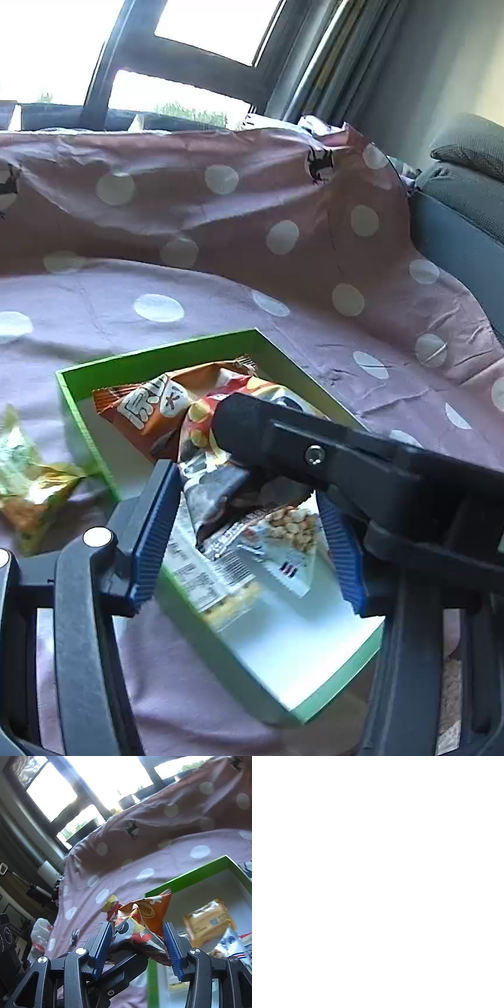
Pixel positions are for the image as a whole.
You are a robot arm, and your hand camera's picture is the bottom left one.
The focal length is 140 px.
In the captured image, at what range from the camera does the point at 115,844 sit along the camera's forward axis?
0.652 metres

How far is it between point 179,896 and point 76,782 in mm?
1281

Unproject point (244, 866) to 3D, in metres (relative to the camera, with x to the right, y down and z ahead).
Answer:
(0.286, -0.044, 0.236)

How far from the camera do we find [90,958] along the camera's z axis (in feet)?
0.237

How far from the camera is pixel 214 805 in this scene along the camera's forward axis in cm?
37.1

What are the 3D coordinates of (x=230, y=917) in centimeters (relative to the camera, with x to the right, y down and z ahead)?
(17.2, 5.7, 17.1)

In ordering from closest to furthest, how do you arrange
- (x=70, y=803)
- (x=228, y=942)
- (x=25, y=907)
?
(x=228, y=942) < (x=70, y=803) < (x=25, y=907)

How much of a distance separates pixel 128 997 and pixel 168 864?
39.0 centimetres

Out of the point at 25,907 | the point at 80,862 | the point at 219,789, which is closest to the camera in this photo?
the point at 219,789

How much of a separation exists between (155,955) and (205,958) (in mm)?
40

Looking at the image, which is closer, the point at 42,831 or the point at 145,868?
the point at 145,868

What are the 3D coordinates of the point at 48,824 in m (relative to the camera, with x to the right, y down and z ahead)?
(-0.870, -0.643, 1.236)

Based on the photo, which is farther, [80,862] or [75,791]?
[75,791]

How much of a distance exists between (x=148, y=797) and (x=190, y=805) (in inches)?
8.43

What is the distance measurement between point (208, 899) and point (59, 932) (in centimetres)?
59.4

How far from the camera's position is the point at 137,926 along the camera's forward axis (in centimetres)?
10.8

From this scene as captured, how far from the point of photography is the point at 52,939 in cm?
53.0

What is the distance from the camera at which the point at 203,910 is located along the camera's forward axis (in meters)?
0.213

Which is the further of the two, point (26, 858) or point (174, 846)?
point (26, 858)

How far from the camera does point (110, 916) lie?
0.370 m

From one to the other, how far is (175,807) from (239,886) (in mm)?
432

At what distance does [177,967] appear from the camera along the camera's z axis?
2.61 inches

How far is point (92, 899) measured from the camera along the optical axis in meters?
0.569
